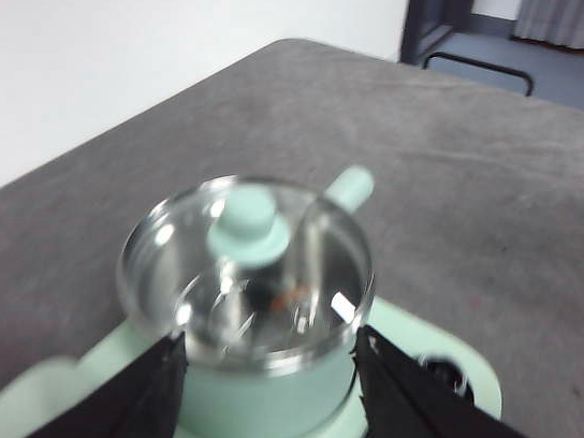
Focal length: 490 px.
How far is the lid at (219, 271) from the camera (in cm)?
30.0
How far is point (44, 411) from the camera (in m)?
0.290
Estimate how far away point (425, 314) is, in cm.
45.6
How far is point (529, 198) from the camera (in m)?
0.591
